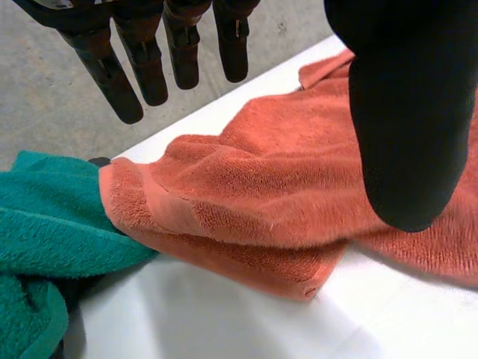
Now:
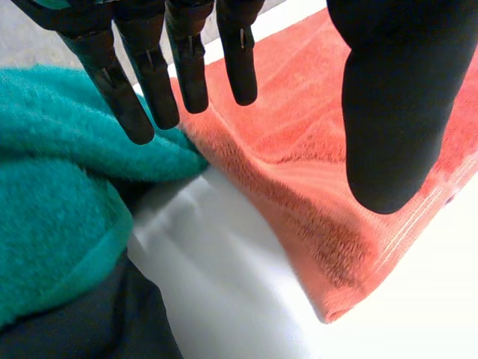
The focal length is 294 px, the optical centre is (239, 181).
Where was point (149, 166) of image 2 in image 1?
[93, 263]
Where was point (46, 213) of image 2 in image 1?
out of view
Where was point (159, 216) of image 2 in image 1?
[108, 305]
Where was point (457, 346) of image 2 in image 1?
out of view
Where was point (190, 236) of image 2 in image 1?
[129, 330]
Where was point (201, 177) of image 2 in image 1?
[152, 264]
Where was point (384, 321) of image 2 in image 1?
out of view
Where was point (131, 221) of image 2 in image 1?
[65, 323]
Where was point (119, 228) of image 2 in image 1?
[46, 337]
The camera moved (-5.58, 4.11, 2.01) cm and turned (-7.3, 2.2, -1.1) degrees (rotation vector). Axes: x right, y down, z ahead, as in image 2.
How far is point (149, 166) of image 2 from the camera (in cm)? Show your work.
Match in image 1: (93, 263)
Lens distortion: small
With the camera's turn undone = (93, 263) rotated by (7.3, -2.2, 1.1) degrees = (82, 222)
Parallax in x = 82 - 149 = -67 px
Pixels from centre = 82 - 239 = -157 px
Depth = (focal length · move right - pixels from centre · move ahead) / parallax = (294 · (-5.58) - (-157) · 2.01) / (-67) = (-1640.52 - (-315.57)) / (-67) = -1324.95 / (-67) = 19.8 cm
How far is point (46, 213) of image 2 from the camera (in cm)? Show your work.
Match in image 1: out of view, so can't triangulate
Depth ≈ 12.8 cm
